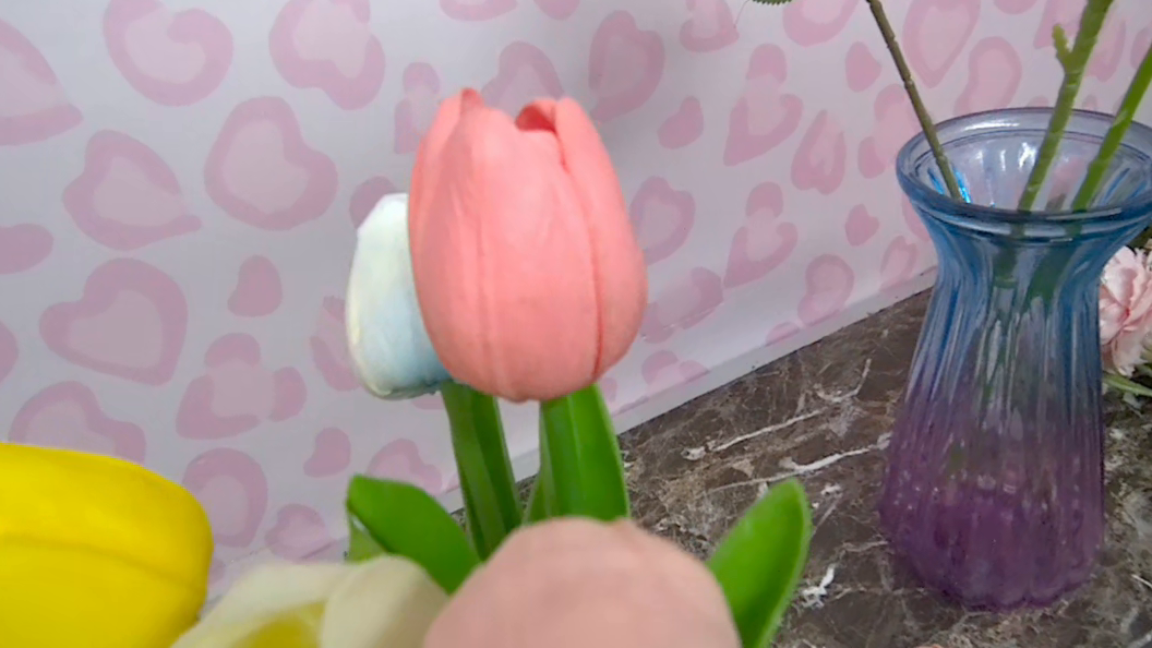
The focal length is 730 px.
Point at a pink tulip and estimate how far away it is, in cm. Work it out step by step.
Pixel: (522, 232)
Endpoints: (510, 118), (546, 398)
Size in pixels = √((546 - 510)² + (398 - 118)²) = 282 px
Physical size ≈ 3.7 cm
Depth = focal length × physical size / size in pixels = 730 × 3.7 / 282 = 9.6 cm
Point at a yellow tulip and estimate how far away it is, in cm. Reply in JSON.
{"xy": [12, 596], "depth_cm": 8.9}
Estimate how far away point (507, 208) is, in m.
0.096
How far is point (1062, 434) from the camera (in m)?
0.331
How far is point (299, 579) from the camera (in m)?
0.080
